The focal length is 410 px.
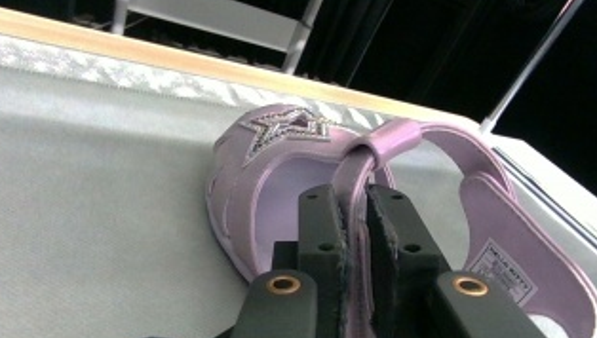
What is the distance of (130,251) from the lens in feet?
0.482

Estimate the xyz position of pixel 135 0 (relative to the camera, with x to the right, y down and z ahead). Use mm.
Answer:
(-611, -632, 1609)

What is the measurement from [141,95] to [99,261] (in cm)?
12.2

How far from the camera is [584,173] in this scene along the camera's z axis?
3.554 ft

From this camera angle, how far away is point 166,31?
1.823 metres

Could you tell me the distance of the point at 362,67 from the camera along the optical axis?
1.804 m

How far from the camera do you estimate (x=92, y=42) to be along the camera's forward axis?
0.283m

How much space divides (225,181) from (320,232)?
0.088m

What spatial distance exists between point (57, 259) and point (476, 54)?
158.9 centimetres

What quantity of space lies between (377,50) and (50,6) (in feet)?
3.793

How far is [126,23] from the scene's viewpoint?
175.9cm

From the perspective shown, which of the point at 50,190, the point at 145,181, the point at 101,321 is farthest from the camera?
the point at 145,181

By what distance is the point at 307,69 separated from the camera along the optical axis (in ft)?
6.605

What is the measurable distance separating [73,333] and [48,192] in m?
0.061

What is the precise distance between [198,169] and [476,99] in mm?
1489

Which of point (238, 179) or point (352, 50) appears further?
point (352, 50)

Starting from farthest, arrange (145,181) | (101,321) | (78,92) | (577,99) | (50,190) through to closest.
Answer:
(577,99), (78,92), (145,181), (50,190), (101,321)

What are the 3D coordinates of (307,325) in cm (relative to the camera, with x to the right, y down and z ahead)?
(0.1, 2.3, 6.0)

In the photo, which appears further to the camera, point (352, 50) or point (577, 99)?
point (352, 50)

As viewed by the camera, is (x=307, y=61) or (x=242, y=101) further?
(x=307, y=61)

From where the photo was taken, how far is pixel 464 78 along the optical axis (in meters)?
1.537

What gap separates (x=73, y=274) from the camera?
5.18 inches

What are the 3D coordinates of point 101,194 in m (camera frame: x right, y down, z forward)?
(-0.077, 0.010, 0.164)
